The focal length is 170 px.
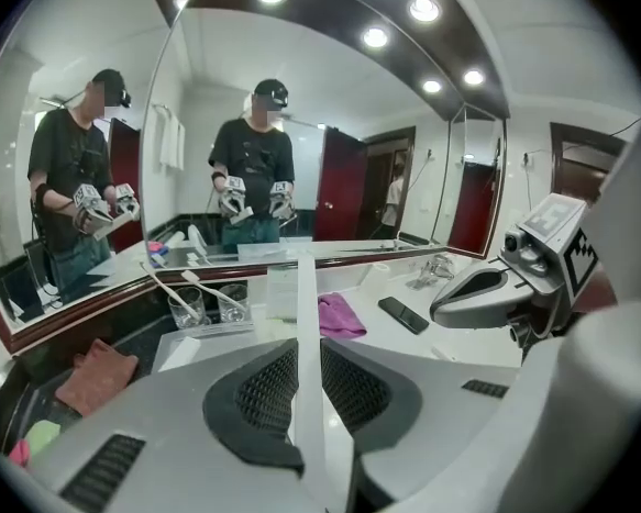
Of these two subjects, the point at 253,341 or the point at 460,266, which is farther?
the point at 460,266

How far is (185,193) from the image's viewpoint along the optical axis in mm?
1194

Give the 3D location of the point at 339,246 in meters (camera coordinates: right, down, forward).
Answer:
(0.130, -0.069, 1.148)

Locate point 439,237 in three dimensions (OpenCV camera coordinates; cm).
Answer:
(101.5, -15.5, 126.8)

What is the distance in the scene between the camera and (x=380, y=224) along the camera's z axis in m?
1.86

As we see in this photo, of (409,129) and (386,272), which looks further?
(409,129)

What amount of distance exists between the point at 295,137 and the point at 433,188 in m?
1.69

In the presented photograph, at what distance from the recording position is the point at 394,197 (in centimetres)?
165.5

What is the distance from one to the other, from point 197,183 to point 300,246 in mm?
1200

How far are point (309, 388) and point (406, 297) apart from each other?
24.36 inches

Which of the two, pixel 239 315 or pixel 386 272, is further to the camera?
pixel 386 272

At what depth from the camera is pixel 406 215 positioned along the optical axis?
1.52m

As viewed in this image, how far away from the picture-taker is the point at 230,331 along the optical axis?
0.958 feet

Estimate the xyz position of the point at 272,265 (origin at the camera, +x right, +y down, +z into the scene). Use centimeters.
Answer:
(-12.6, 2.3, 41.9)

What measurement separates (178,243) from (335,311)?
4.372 feet

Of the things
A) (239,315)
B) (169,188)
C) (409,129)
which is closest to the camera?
(239,315)

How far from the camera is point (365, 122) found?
5.438 feet

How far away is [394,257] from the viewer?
690mm

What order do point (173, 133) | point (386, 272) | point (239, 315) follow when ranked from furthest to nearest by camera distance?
point (173, 133), point (386, 272), point (239, 315)

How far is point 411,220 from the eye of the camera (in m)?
1.48

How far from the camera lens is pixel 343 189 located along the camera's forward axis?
183.5 centimetres

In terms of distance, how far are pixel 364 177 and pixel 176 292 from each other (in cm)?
220.1

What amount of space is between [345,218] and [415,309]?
5.279 feet
